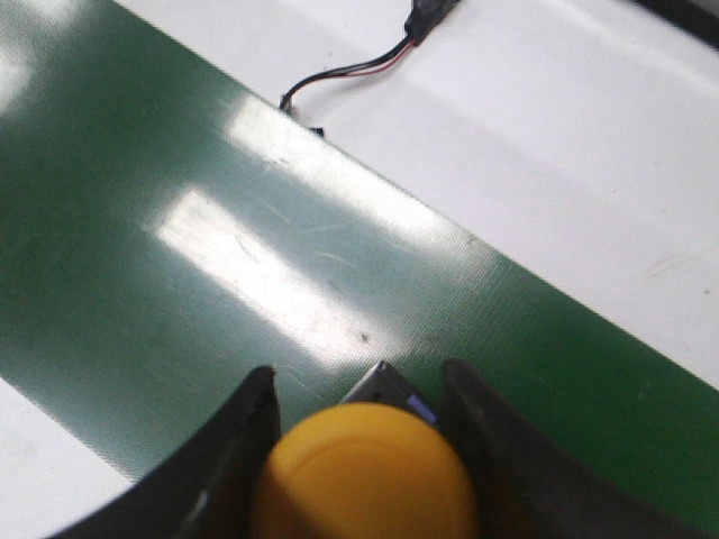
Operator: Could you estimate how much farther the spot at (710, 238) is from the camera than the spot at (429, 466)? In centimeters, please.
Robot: about 19.4 cm
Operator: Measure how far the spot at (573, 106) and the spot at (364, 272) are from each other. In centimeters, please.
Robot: about 16.6 cm
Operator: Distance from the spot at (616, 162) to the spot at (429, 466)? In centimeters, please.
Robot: about 25.3 cm
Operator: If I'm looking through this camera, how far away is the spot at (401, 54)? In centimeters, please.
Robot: about 30.5 cm
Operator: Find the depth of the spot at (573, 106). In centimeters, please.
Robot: about 29.8 cm
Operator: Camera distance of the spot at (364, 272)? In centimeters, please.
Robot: about 21.2 cm
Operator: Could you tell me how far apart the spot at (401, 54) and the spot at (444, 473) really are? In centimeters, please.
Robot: about 26.2 cm
